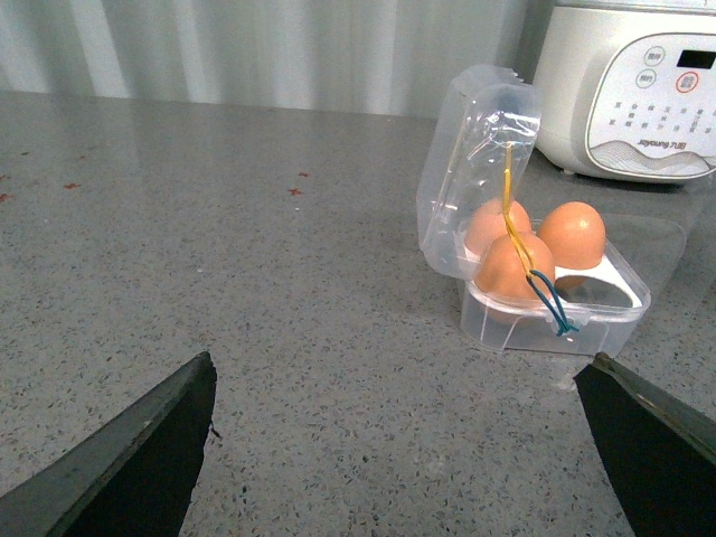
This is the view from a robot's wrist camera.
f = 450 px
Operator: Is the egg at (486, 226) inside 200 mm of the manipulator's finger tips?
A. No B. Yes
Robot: B.
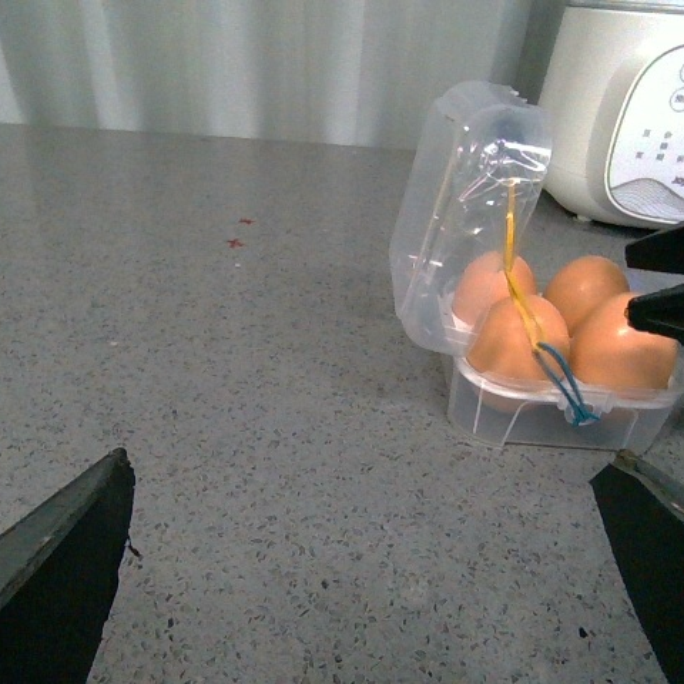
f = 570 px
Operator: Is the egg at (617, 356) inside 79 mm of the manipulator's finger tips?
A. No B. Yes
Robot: A.
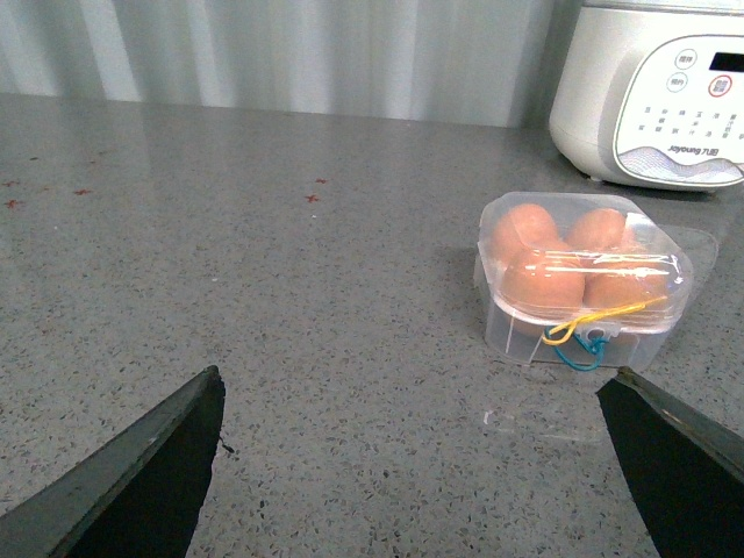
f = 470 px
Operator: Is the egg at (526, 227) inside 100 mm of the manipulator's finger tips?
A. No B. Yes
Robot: A.
